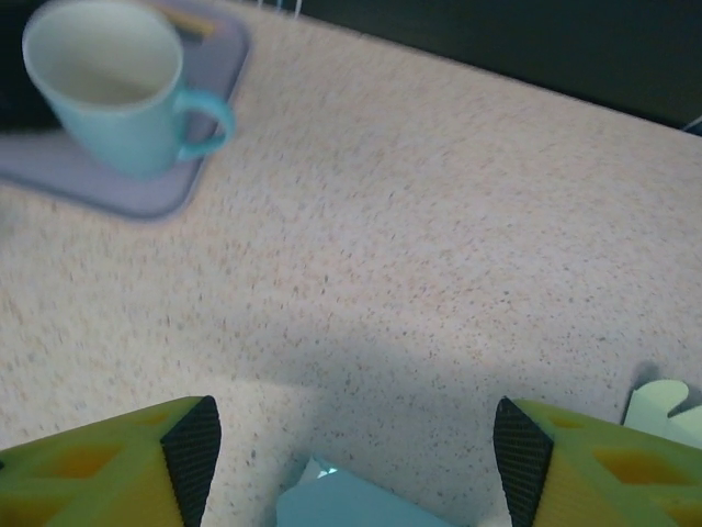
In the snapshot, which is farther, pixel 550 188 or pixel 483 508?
pixel 550 188

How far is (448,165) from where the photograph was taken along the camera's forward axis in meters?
0.421

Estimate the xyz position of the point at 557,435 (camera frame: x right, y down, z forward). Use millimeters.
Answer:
(34, 29, 70)

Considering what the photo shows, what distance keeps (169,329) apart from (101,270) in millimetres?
66

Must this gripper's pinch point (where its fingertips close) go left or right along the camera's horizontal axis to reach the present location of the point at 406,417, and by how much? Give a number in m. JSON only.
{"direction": "right", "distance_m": 0.042}

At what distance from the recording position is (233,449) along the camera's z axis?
0.976 ft

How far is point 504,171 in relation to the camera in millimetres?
438

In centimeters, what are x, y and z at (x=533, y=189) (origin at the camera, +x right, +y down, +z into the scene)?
(18.9, -7.6, 44.1)

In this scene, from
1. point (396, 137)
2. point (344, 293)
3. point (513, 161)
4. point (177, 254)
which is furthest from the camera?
point (513, 161)

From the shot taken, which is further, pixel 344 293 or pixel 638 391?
pixel 638 391

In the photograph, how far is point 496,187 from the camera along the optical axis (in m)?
0.429

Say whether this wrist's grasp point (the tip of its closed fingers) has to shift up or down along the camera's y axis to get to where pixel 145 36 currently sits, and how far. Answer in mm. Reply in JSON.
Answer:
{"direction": "up", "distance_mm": 172}

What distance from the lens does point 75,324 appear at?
0.295m

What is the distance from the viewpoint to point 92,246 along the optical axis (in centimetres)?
31.3

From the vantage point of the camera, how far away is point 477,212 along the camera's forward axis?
0.413m

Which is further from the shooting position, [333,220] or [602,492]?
[333,220]

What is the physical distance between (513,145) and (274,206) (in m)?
0.266

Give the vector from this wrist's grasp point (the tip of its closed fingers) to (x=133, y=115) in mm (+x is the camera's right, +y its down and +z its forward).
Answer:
(-125, -118, 147)

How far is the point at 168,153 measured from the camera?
1.010ft

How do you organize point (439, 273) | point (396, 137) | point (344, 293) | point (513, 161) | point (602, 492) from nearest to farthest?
point (602, 492), point (344, 293), point (439, 273), point (396, 137), point (513, 161)

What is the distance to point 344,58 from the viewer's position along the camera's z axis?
427 millimetres

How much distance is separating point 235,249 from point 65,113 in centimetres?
14.3

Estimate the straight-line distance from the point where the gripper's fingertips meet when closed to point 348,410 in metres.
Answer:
0.246

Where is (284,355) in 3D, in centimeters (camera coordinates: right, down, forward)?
(-5.1, 7.0, 32.6)

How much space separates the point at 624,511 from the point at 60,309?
339 mm

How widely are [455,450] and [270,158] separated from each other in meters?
0.287
